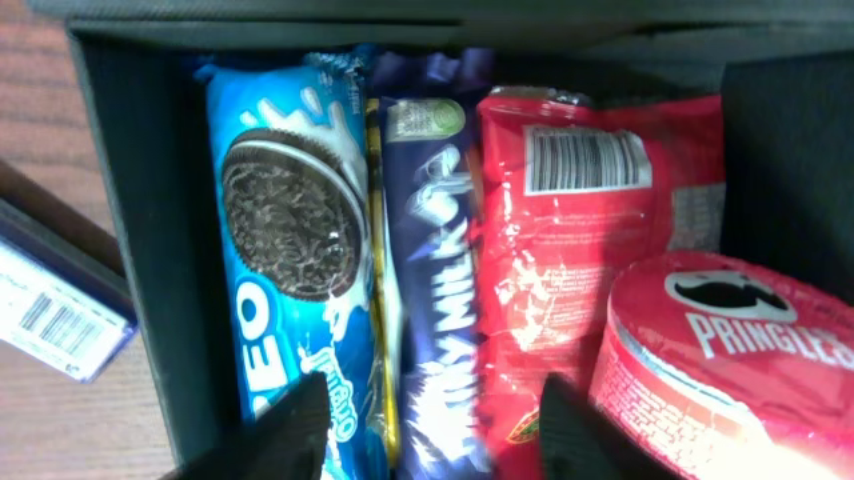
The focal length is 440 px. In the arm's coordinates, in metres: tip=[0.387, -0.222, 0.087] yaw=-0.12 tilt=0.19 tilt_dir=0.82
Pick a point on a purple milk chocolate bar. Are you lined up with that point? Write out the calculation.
Purple milk chocolate bar: pixel (434, 268)
Where the gripper would land: (412, 310)
Offset right in the image ≈ 0.006 m
Offset up in the image ≈ 0.014 m
Image right, in the arm's axes = (cos(yaw), sin(yaw)) = (cos(-0.12), sin(-0.12)) = (0.993, -0.120)
Image up, in the arm's axes = (-sin(yaw), cos(yaw)) = (0.120, 0.993)
Move = offset right × image right + offset up × image up = 0.006 × (0.993, -0.120) + 0.014 × (0.120, 0.993) = (0.008, 0.013) m
New position = tip + move = (0.387, -0.222) + (0.008, 0.013) = (0.395, -0.209) m
Length of the move = √(0.008² + 0.013²) = 0.015 m
Lined up (within 0.02 m)? 0.015 < 0.02, so yes
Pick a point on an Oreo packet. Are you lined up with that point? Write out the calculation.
Oreo packet: pixel (287, 227)
Where the gripper would land: (412, 310)
Offset right in the image ≈ -0.034 m
Offset up in the image ≈ 0.029 m
Image right, in the arm's axes = (cos(yaw), sin(yaw)) = (cos(-0.12), sin(-0.12)) = (0.993, -0.120)
Image up, in the arm's axes = (-sin(yaw), cos(yaw)) = (0.120, 0.993)
Move = offset right × image right + offset up × image up = -0.034 × (0.993, -0.120) + 0.029 × (0.120, 0.993) = (-0.030, 0.033) m
New position = tip + move = (0.387, -0.222) + (-0.030, 0.033) = (0.357, -0.189) m
Length of the move = √((-0.030)² + 0.033²) = 0.045 m
Lined up (within 0.02 m)? 0.045 ≥ 0.02, so no
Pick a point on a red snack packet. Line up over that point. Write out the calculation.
Red snack packet: pixel (561, 254)
Where the gripper would land: (412, 310)
Offset right in the image ≈ 0.049 m
Offset up in the image ≈ 0.015 m
Image right, in the arm's axes = (cos(yaw), sin(yaw)) = (cos(-0.12), sin(-0.12)) = (0.993, -0.120)
Image up, in the arm's axes = (-sin(yaw), cos(yaw)) = (0.120, 0.993)
Move = offset right × image right + offset up × image up = 0.049 × (0.993, -0.120) + 0.015 × (0.120, 0.993) = (0.050, 0.009) m
New position = tip + move = (0.387, -0.222) + (0.050, 0.009) = (0.437, -0.213) m
Length of the move = √(0.050² + 0.009²) = 0.051 m
Lined up to begin with (within 0.02 m)? 0.051 ≥ 0.02, so no
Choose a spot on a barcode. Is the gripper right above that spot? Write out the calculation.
Barcode: pixel (52, 306)
Where the gripper would land: (412, 310)
Offset right in the image ≈ -0.129 m
Offset up in the image ≈ -0.009 m
Image right, in the arm's axes = (cos(yaw), sin(yaw)) = (cos(-0.12), sin(-0.12)) = (0.993, -0.120)
Image up, in the arm's axes = (-sin(yaw), cos(yaw)) = (0.120, 0.993)
Move = offset right × image right + offset up × image up = -0.129 × (0.993, -0.120) + (-0.009) × (0.120, 0.993) = (-0.129, 0.007) m
New position = tip + move = (0.387, -0.222) + (-0.129, 0.007) = (0.258, -0.215) m
Length of the move = √((-0.129)² + 0.007²) = 0.129 m
Lined up (within 0.02 m)? 0.129 ≥ 0.02, so no
